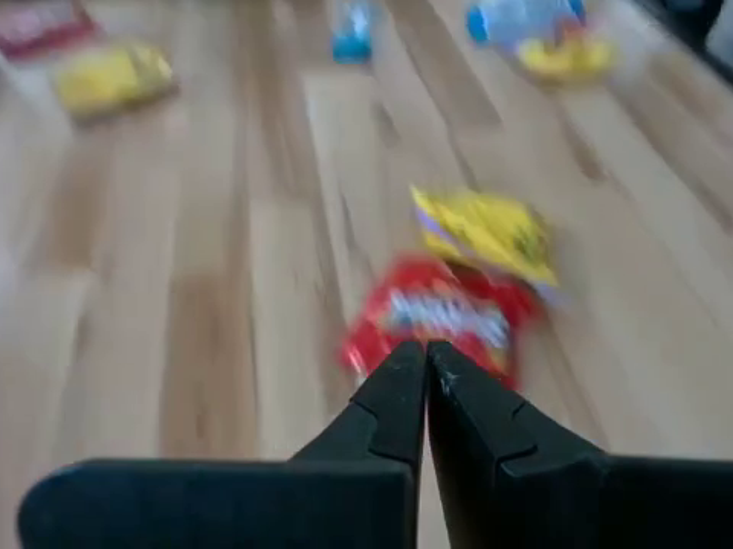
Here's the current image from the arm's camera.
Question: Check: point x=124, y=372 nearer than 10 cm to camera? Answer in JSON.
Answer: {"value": false}

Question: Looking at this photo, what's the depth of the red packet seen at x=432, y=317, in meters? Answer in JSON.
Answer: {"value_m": 0.227}

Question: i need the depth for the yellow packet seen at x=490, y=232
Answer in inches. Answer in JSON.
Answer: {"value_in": 9.6}

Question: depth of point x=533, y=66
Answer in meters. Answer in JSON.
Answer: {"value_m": 0.381}

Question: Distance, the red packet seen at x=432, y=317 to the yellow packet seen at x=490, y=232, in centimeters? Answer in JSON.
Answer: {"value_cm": 5.5}

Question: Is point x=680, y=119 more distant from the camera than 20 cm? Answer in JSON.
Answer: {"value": true}

